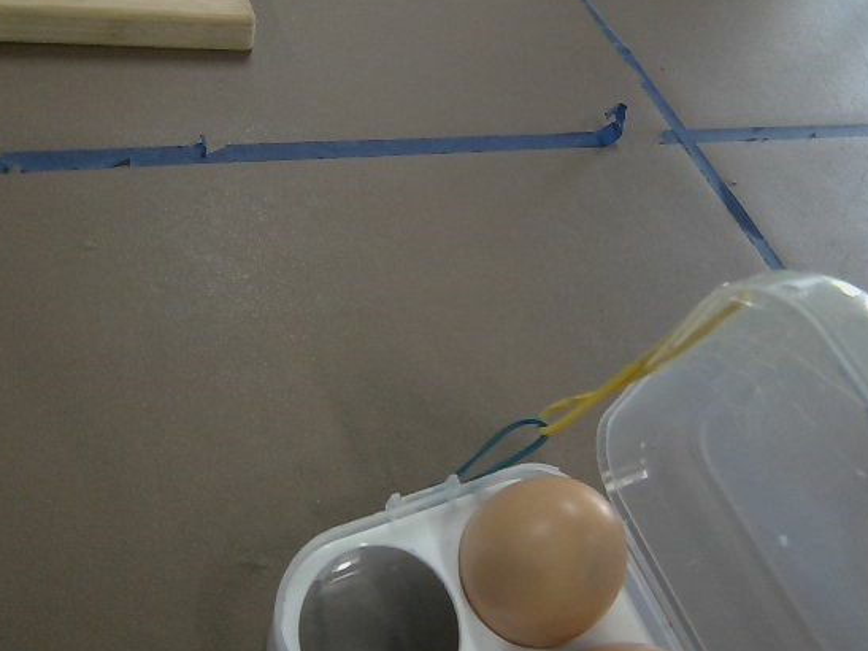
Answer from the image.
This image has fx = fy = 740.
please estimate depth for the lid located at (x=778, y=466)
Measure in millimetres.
190 millimetres.

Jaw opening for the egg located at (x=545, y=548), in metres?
About 0.046 metres across.

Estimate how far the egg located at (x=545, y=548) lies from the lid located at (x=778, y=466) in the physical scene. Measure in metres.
0.064 metres

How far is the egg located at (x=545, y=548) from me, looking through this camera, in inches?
Its depth is about 7.5 inches.

